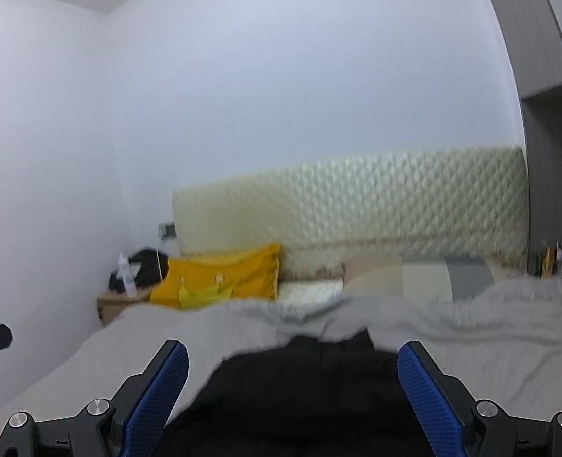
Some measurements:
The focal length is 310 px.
The Euclidean distance from the surface at (278, 55) to the surface at (107, 229) measures 4.3 feet.
In this image, the depth of the surface at (340, 205) is roughly 4.2 feet.
The vector from the surface at (267, 267) to the surface at (327, 99) has a length of 2.5 feet.
The distance of the surface at (355, 121) from the surface at (340, 205) is about 1.2 feet.
In this image, the depth of the surface at (107, 229) is roughly 5.3 feet.
Compared with the surface at (67, 435), the surface at (278, 55) is farther from the lens by 4.1 feet.
